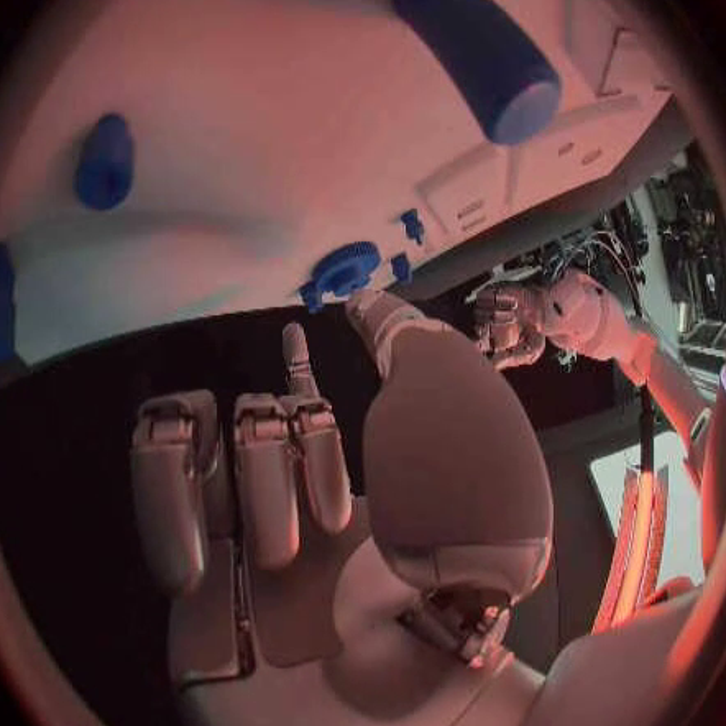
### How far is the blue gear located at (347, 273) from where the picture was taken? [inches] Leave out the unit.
7.0

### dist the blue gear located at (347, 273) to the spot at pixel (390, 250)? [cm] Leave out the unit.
5.7

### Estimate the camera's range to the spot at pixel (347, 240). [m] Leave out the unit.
0.155

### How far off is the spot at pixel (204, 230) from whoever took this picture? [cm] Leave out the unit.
7.7

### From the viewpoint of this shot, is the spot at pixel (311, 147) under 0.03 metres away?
no

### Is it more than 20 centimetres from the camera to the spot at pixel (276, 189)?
no

